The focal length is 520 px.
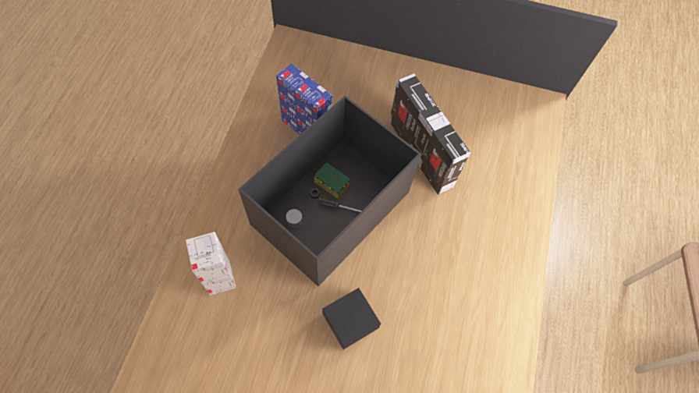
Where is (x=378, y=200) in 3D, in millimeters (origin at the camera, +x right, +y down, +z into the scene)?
(72, 10, 1273)

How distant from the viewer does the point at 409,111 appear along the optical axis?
144.0 centimetres

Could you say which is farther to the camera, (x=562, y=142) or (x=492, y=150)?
(x=562, y=142)

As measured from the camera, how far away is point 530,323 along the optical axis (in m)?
1.353

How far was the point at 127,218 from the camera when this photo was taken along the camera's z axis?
2.401 metres

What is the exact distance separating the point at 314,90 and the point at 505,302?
2.486 ft

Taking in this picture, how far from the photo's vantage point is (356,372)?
1282 millimetres

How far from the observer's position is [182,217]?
241.4cm

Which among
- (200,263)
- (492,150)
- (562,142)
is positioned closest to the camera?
(200,263)

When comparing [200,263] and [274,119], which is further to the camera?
[274,119]

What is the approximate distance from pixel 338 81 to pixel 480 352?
915 millimetres

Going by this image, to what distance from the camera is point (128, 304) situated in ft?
7.319

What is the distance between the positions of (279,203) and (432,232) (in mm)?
437

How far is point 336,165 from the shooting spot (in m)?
1.529

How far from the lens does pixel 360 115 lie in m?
1.382

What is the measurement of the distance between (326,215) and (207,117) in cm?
144.7

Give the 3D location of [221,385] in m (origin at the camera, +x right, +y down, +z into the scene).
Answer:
(-0.308, 0.456, 1.256)
